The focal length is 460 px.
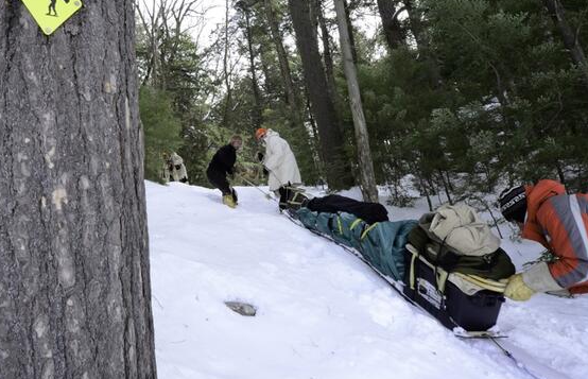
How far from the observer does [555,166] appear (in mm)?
6116

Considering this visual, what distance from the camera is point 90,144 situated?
4.75 ft

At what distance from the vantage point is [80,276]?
138cm

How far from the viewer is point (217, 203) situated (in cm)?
895

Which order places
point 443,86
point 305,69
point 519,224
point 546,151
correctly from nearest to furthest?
point 519,224, point 546,151, point 443,86, point 305,69

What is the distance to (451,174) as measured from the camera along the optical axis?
8485mm

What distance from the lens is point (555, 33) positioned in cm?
628

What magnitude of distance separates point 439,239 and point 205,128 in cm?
1757

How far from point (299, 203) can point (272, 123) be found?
10.6 metres

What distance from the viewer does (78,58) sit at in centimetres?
147

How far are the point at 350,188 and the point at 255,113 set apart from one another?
17.2 meters

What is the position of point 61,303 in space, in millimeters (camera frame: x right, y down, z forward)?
(-660, 322, 1343)

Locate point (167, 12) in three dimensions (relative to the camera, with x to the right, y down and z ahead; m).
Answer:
(-4.61, -6.48, 16.80)

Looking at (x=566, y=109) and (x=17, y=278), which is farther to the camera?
(x=566, y=109)

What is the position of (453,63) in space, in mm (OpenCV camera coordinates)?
(2740, -2164, 7704)

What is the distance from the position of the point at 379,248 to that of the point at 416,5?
12.4 feet

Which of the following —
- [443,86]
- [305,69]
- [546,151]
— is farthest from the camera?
[305,69]

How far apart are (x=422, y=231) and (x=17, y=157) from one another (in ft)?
12.0

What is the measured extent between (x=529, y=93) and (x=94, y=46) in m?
6.19

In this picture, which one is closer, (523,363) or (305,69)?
(523,363)

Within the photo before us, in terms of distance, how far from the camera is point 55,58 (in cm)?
144

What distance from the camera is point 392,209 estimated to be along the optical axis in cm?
938
